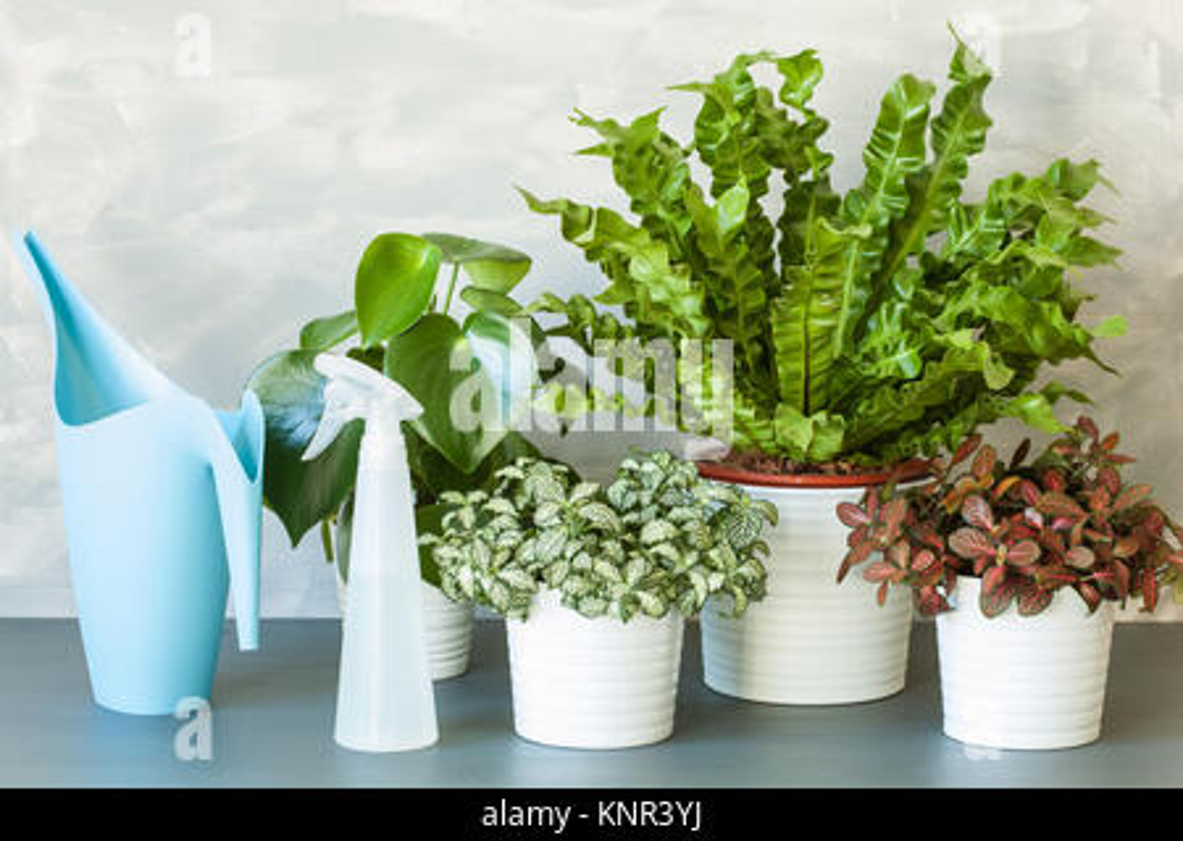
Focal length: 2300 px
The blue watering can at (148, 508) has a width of 12 centimeters.
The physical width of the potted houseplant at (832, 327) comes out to 41 centimeters.
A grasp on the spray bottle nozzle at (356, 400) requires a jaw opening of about 5 centimeters.
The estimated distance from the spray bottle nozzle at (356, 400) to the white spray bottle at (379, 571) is 10 centimeters.
